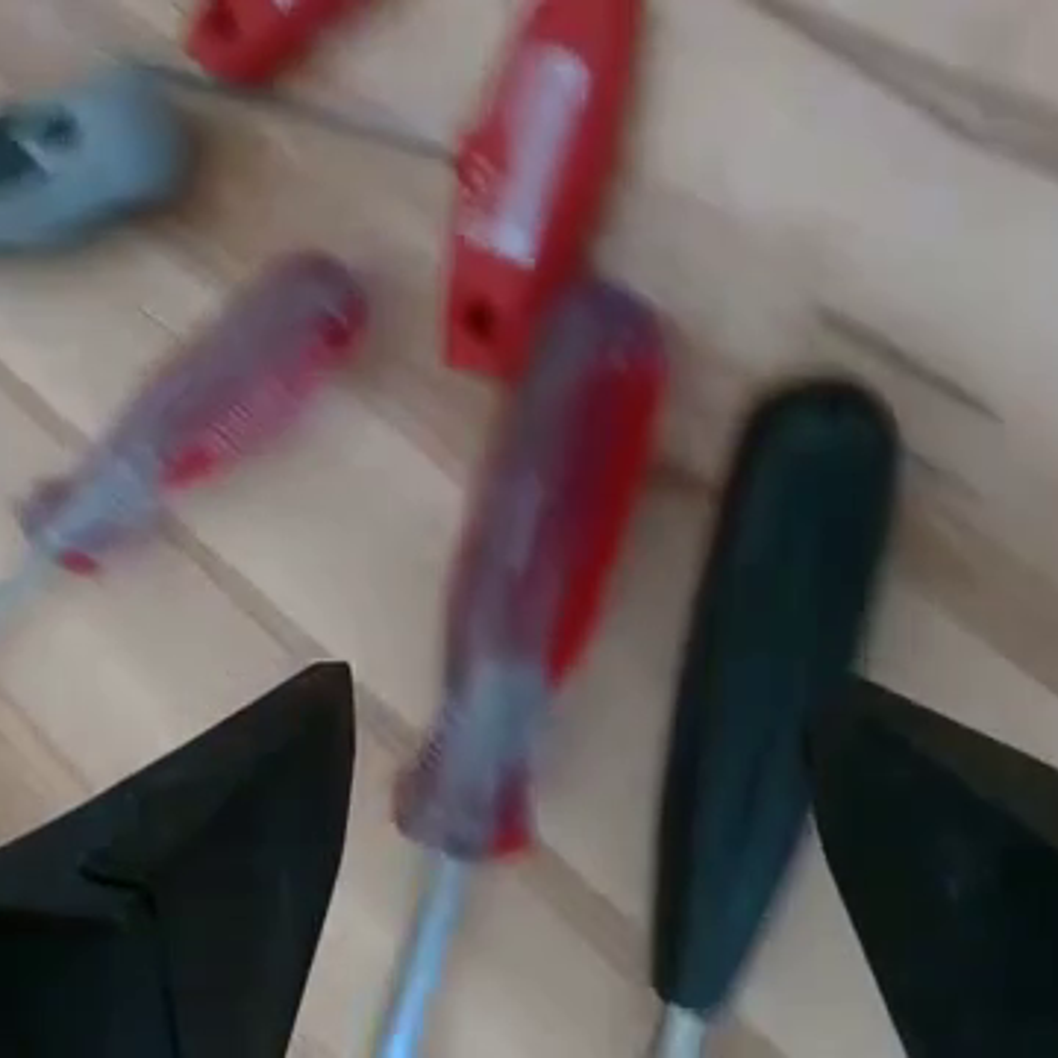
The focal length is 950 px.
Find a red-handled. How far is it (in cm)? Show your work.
Location: (536, 157)
Edge pixels: (458, 163), (601, 196)
Size in the image = sqrt((601 - 458)^2 + (196 - 163)^2) = 147 px
Real size: about 2.6 cm
Depth = focal length * real size / size in the image = 950 * 2.6 / 147 = 16.8 cm
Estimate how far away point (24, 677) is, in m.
0.244
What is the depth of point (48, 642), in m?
0.239
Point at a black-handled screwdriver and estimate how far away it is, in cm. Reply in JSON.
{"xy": [803, 518], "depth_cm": 14.5}
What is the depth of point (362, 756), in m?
0.210
